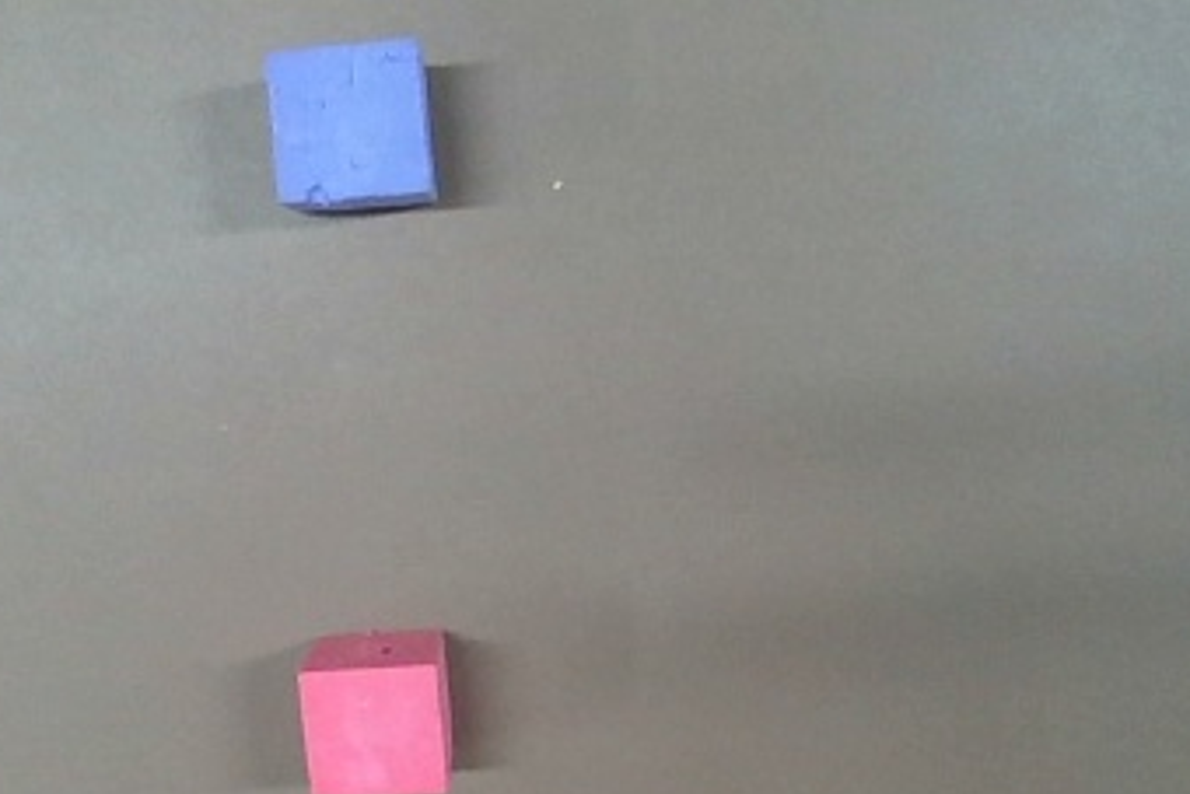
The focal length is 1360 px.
1. Is the purple-blue cube at pixel (x=355, y=152) more than 10 cm wide?
(1) Yes
(2) No
2
2. For moving the red-pink cube at pixel (x=369, y=687) to the purple-blue cube at pixel (x=355, y=152), state the direction in the image: up or down.
(1) up
(2) down
1
